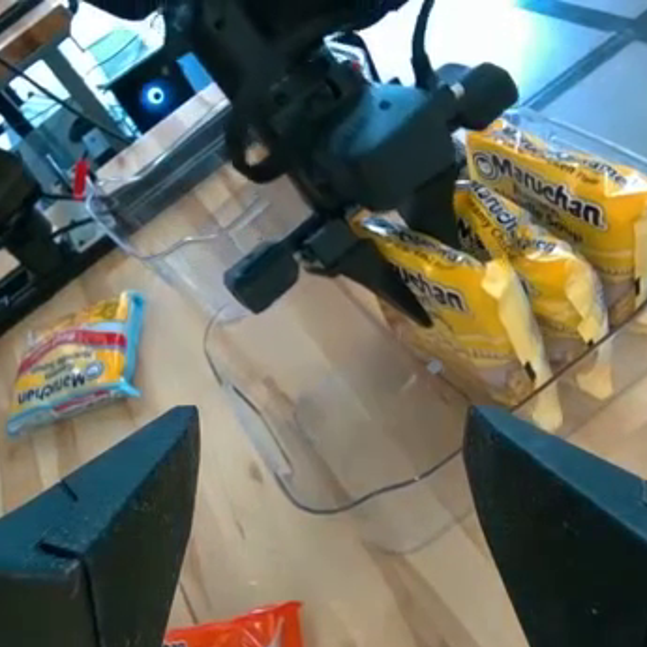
To face the yellow Maruchan noodle packet at (589, 197) head-on, the hand should translate six inches right and zero inches up.
Getting the TCP in line with the red Maruchan packet at (248, 646) takes one inch left and nine inches down.
The along-axis distance from the fingertips to the red Maruchan packet at (248, 646) works out to six inches.
